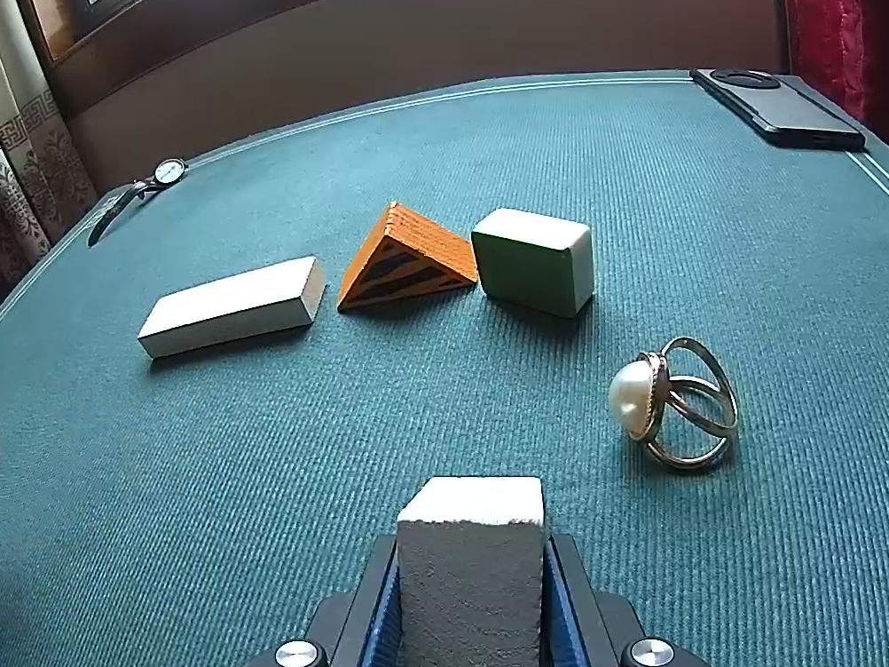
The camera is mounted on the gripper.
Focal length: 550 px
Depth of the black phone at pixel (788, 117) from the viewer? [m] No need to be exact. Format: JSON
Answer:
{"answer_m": 0.28}
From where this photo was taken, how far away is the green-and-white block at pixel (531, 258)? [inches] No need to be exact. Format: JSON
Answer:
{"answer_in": 7}
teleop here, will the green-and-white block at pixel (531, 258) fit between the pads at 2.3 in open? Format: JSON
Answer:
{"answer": true}
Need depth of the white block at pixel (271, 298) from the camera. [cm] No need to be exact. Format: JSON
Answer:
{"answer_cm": 21}
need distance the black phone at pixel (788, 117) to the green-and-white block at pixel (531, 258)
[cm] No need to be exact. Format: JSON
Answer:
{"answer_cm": 25}
